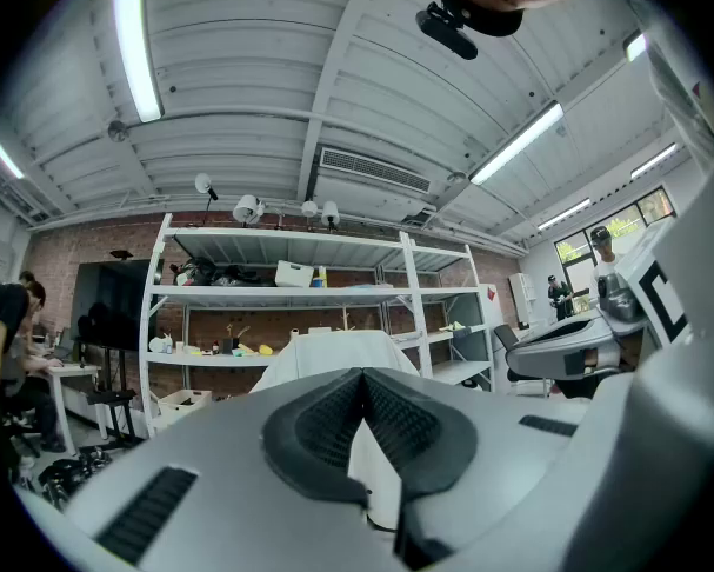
the garment at pixel [326, 357] z distance from camera ... 1.3 feet
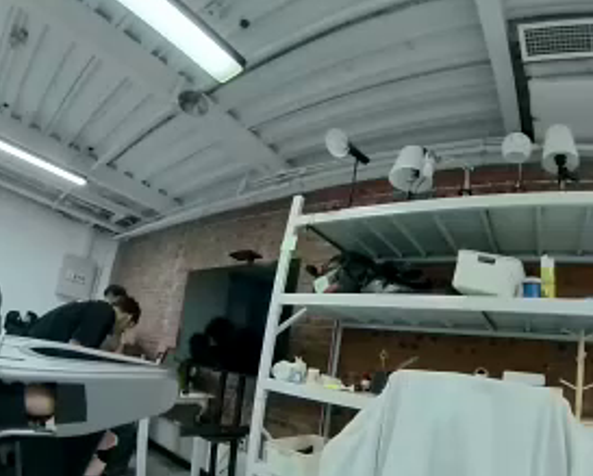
the garment at pixel [476, 446] z distance from camera ... 1.0 feet
